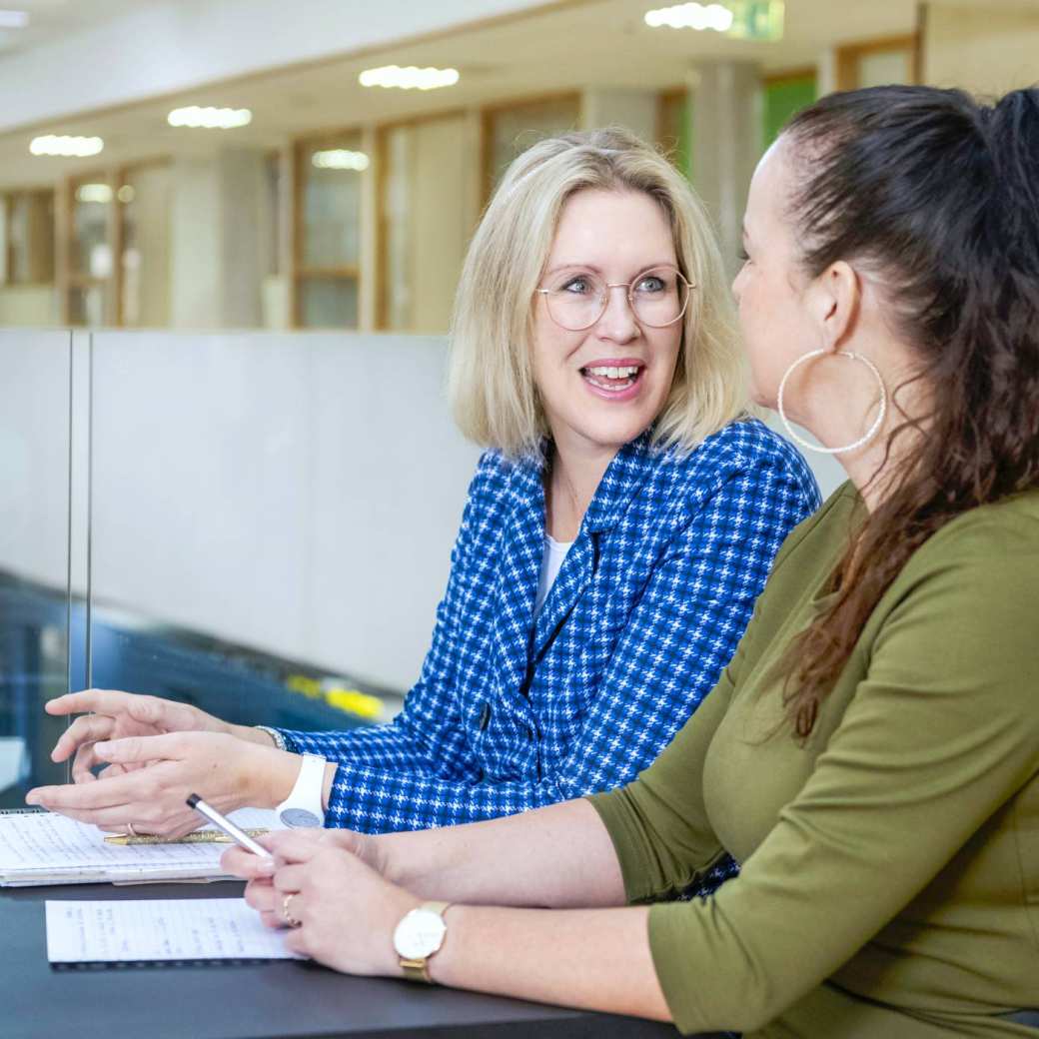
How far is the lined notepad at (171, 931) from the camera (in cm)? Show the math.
Opposite edges: (46, 939), (284, 936)
True size across the line of sight ≈ 16.6 cm
Size in the image = sqrt((284 - 46)^2 + (939 - 936)^2) = 238 px
Focal length ≈ 1700 px
Depth = focal length * true size / size in the image = 1700 * 16.6 / 238 = 118.6 cm
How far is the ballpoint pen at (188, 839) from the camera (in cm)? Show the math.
Opposite edges: (103, 839), (266, 834)
True size across the line of sight ≈ 13.9 cm
Size in the image = sqrt((266 - 103)^2 + (839 - 834)^2) = 163 px
Depth = focal length * true size / size in the image = 1700 * 13.9 / 163 = 145.0 cm
